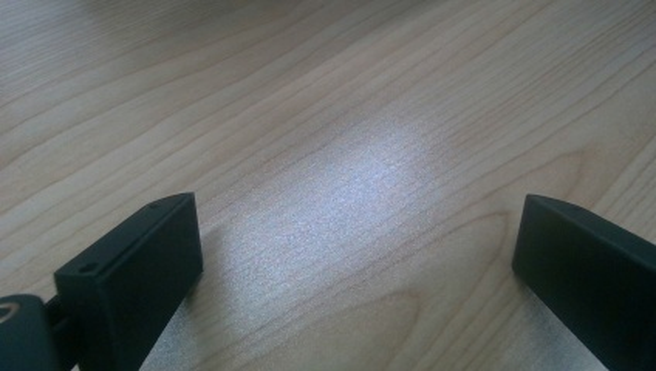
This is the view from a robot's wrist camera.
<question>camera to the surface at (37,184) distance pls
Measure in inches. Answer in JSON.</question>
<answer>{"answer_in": 4.7}</answer>
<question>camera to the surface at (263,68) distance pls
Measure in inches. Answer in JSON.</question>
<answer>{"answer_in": 6.3}</answer>
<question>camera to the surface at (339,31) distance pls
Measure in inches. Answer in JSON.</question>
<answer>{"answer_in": 6.8}</answer>
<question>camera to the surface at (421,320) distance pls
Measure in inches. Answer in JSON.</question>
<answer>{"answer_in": 4.2}</answer>
